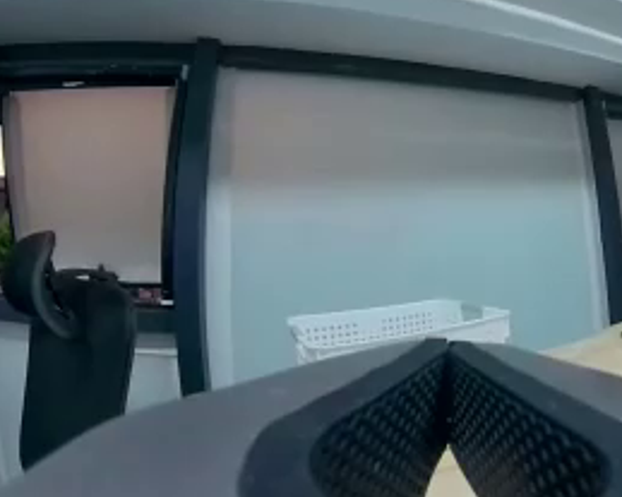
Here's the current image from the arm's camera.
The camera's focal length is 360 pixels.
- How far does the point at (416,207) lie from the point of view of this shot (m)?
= 1.26
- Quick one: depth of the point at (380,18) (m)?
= 0.95
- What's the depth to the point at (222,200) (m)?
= 1.25
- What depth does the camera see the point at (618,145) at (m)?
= 1.35
